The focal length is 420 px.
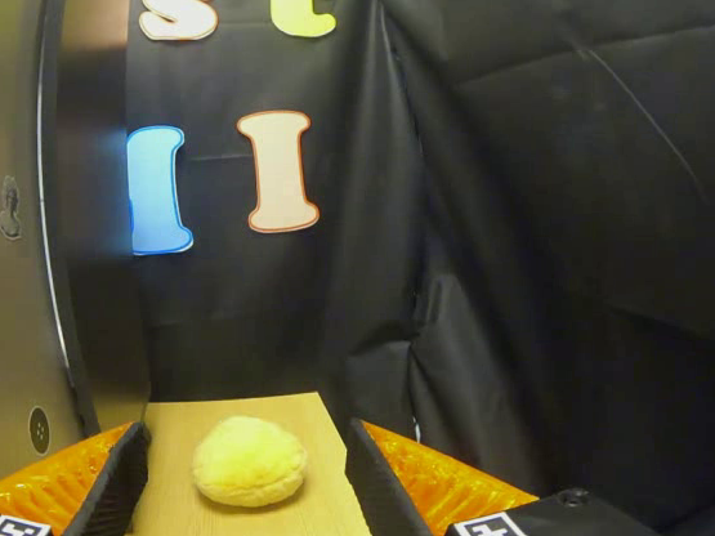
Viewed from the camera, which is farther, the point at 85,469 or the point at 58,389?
the point at 58,389

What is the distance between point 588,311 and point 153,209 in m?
0.755

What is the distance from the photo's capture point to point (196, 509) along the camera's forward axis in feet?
1.293

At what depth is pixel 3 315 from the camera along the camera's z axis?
0.171 m

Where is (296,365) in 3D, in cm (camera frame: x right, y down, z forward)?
(-13.2, 25.6, 91.1)

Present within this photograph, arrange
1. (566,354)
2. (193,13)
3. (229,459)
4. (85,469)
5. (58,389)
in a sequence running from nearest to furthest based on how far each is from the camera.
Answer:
1. (85,469)
2. (58,389)
3. (229,459)
4. (566,354)
5. (193,13)

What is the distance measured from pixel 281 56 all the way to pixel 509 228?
0.630 m

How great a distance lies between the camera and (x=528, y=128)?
0.540 m

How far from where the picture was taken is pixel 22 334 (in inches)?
7.55

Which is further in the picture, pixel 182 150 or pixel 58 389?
pixel 182 150

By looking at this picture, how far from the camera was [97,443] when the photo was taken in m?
0.107

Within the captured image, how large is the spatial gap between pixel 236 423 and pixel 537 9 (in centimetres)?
77.5

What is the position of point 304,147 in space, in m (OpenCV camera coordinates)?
(-0.104, -0.294, 0.837)

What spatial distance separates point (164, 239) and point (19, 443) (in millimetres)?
597

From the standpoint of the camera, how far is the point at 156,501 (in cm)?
39.0

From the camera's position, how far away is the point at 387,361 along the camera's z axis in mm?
910

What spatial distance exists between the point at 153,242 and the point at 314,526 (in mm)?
614

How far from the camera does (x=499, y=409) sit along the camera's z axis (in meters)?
0.699

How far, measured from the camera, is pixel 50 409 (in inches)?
8.38

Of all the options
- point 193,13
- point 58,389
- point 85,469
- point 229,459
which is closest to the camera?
point 85,469

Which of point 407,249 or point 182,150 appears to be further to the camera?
point 407,249

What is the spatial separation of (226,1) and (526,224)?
824 mm

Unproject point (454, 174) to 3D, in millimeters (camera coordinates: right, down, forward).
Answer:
(194, -198, 759)
